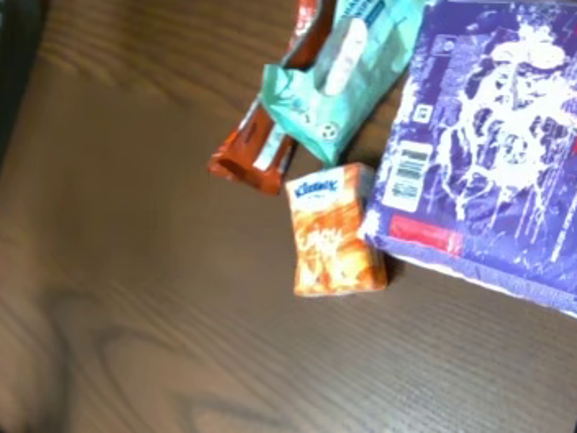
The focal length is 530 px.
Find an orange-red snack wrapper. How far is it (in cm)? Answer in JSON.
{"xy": [340, 261], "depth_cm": 30.5}
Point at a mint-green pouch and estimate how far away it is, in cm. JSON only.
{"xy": [320, 100], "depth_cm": 30.6}
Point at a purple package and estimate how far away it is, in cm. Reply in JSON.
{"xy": [554, 92], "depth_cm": 21.8}
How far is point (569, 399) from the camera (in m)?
0.267
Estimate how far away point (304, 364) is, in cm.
35.4
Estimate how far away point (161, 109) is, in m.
0.437
